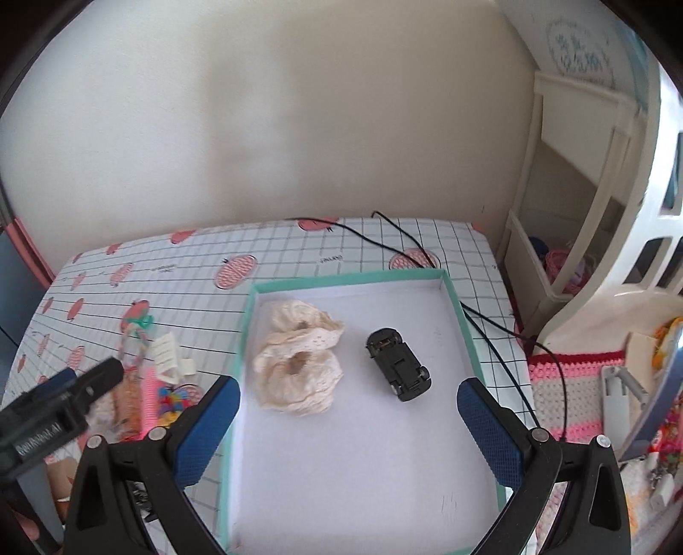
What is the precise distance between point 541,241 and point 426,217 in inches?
9.39

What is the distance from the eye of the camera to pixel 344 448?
0.205 metres

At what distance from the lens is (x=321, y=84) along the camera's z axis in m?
0.301

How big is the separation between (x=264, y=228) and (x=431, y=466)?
1.384 ft

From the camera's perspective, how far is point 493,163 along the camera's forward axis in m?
0.357

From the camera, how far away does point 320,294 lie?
31.1 centimetres

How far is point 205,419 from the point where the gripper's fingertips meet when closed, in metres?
0.075

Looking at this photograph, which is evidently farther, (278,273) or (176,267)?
(176,267)

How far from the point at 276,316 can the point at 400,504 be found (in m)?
0.214

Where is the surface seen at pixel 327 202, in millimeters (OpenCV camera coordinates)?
(-37, -188, 474)

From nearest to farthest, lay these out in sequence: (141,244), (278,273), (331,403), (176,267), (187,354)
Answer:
(331,403) < (187,354) < (278,273) < (176,267) < (141,244)

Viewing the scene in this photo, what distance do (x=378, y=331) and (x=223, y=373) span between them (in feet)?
0.581

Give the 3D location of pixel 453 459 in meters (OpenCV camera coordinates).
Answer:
(0.095, 0.141, 0.188)

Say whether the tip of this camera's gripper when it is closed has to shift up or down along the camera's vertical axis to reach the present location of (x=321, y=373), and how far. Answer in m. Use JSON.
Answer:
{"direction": "down", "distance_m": 0.026}

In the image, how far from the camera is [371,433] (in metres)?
0.212

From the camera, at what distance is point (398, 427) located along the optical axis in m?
0.213

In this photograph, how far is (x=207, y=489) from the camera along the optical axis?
18.0cm

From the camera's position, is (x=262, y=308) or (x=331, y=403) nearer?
(x=331, y=403)

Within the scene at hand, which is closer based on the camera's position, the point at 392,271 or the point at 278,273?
the point at 392,271

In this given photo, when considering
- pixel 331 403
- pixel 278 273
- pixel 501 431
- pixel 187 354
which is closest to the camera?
pixel 501 431

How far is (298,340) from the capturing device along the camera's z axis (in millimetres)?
225

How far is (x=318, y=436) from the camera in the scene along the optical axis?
0.703 feet

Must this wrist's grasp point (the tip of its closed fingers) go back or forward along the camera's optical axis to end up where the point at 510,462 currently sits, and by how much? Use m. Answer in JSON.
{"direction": "back", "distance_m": 0.072}

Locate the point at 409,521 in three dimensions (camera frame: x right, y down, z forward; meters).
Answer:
(0.053, 0.185, 0.157)

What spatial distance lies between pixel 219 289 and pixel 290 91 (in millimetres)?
331

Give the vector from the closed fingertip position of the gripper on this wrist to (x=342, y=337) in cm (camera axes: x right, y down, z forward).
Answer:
(-0.5, 0.3, 14.8)

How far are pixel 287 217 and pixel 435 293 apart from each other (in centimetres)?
34.6
